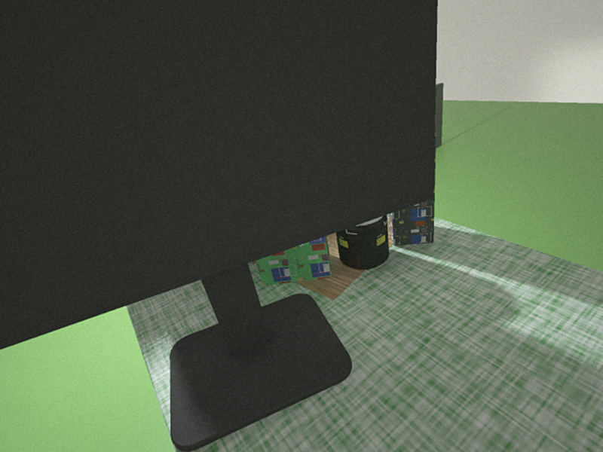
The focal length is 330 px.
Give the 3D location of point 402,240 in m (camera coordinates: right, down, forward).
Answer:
(0.185, 0.027, 0.602)

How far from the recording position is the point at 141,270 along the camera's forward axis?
0.332m

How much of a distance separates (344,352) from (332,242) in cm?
27.3

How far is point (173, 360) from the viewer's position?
0.450 m

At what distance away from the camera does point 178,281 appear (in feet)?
1.154

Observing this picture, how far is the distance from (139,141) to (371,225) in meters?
0.351

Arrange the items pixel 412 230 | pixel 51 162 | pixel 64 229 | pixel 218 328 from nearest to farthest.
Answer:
pixel 51 162
pixel 64 229
pixel 218 328
pixel 412 230

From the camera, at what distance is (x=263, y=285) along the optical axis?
1.886 ft

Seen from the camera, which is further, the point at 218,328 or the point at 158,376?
the point at 218,328

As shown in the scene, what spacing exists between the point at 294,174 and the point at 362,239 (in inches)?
8.75

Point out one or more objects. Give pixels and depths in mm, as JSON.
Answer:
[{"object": "monitor", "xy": [205, 172], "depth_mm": 315}]

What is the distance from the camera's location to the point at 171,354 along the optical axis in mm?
460

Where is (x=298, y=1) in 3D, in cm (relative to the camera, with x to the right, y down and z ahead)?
(-0.3, -19.3, 28.4)

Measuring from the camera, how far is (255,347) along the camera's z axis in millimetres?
440

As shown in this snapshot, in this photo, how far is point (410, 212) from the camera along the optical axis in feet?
1.877

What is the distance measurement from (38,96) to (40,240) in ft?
0.400

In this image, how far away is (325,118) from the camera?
335 mm

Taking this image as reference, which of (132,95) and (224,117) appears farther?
(224,117)
